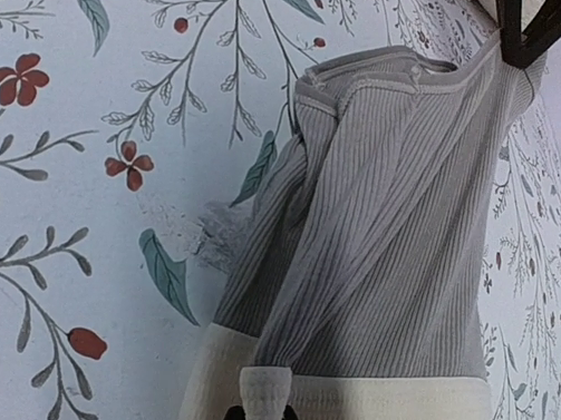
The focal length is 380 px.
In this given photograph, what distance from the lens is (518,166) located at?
0.294 m

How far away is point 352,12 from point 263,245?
15.6cm

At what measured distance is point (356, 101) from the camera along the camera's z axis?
15.1 cm

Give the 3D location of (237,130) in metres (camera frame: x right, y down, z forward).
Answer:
(-0.015, -0.028, 0.134)

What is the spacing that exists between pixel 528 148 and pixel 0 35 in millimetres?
415

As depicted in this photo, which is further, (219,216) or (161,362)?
(219,216)

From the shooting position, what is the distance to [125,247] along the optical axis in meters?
0.103

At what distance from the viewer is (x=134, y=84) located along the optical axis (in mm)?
115

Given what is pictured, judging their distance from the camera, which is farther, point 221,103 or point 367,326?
point 221,103

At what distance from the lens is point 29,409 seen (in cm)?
7.6

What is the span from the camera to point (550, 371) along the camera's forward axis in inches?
10.62

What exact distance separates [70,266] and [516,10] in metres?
0.230

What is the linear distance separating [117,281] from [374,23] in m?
0.202

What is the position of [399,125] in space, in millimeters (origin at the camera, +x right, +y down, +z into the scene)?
(48, -34, 144)

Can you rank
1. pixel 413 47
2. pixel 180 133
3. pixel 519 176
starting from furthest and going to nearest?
pixel 519 176, pixel 413 47, pixel 180 133

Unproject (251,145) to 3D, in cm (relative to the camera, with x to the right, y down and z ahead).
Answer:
(-1.0, -2.3, 13.6)

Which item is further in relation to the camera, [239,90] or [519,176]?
[519,176]

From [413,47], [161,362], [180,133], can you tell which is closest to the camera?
[161,362]

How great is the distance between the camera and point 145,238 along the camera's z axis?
0.107 meters

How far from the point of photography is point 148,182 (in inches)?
4.39

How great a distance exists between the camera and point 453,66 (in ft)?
0.854

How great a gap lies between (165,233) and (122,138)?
3.3 cm
